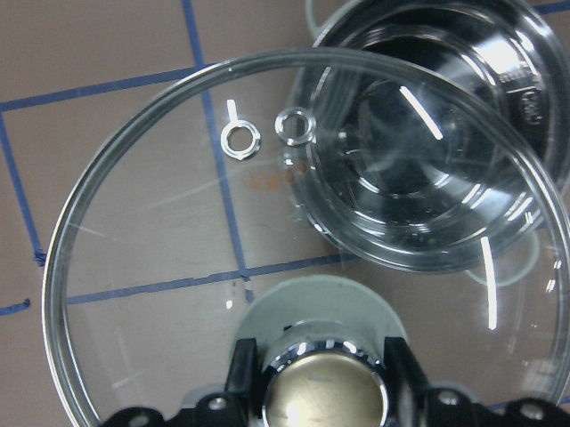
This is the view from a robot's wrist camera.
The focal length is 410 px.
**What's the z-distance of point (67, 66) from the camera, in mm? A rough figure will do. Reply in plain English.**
Estimated at 450mm.

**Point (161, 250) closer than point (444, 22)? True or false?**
false

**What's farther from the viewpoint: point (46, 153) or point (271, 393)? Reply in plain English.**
I'd go with point (46, 153).

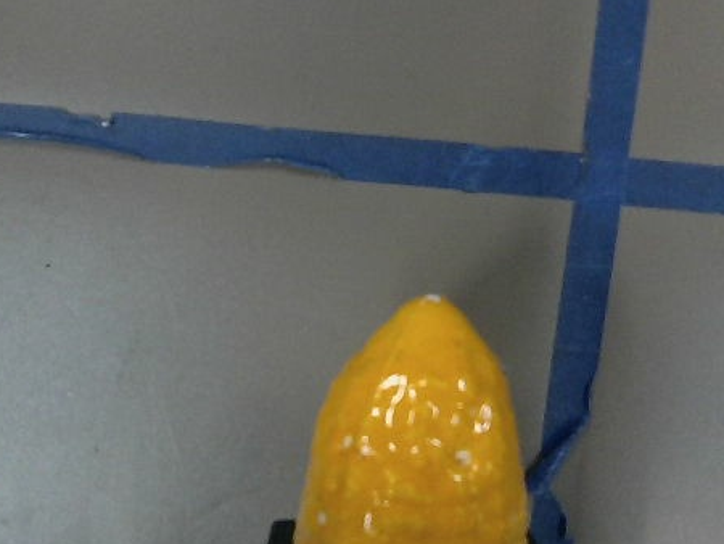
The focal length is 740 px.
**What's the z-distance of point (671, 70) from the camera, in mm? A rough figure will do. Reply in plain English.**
Estimated at 153mm.

